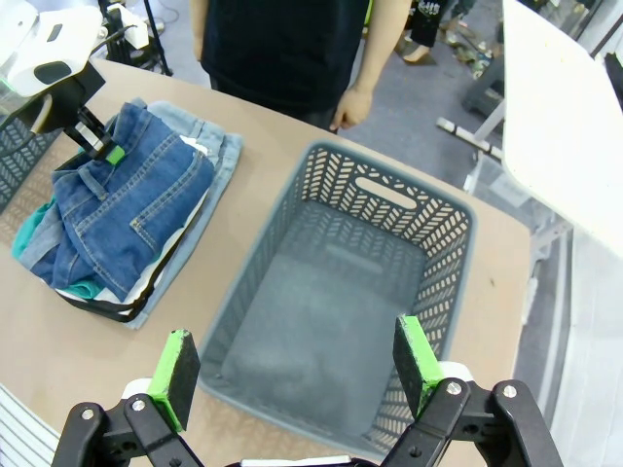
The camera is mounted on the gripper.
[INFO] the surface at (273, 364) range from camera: 16.3 inches
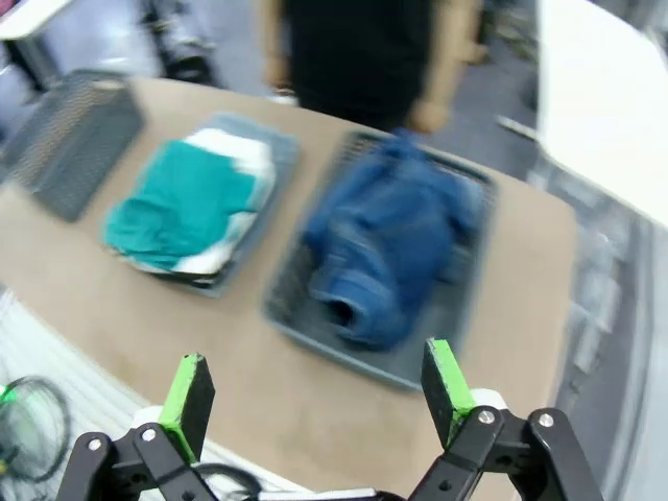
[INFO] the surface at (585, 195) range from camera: 65.0 inches
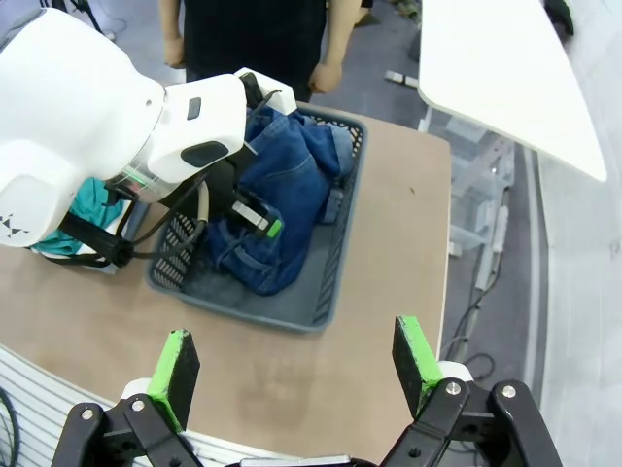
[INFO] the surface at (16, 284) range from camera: 18.3 inches
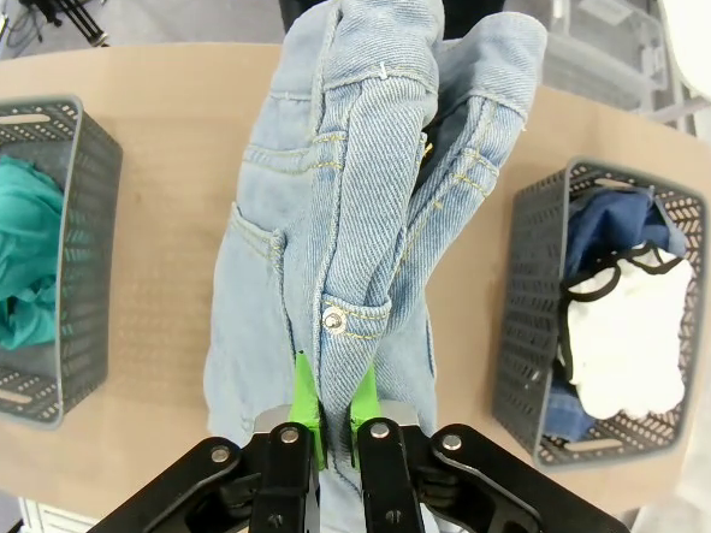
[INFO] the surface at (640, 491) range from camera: 20.5 inches
